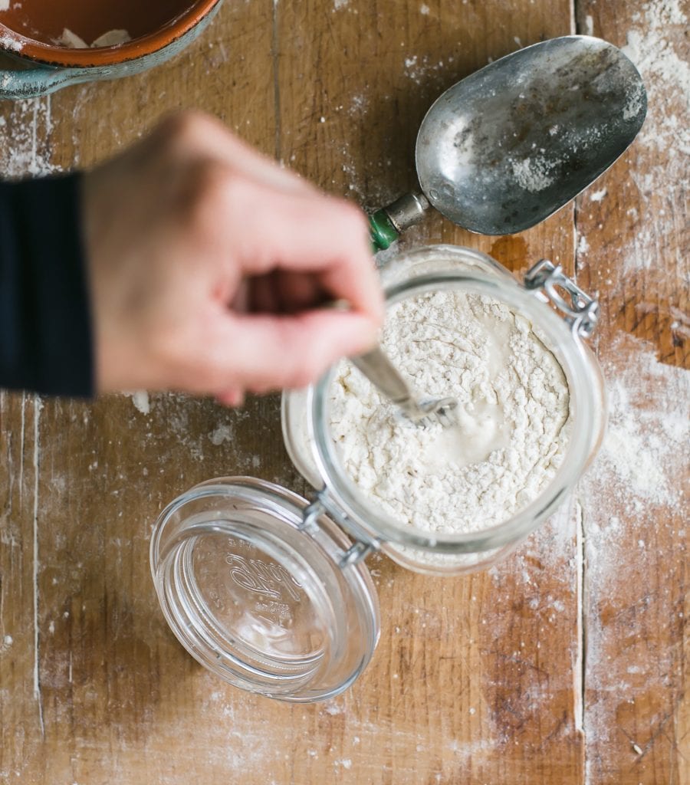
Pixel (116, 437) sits 0.509 meters from the camera.
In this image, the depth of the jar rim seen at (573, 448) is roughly 0.432 meters.
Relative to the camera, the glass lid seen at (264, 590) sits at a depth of 0.491 meters.
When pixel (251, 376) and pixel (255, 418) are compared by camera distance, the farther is pixel (255, 418).
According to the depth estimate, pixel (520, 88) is 0.485 meters from the camera.
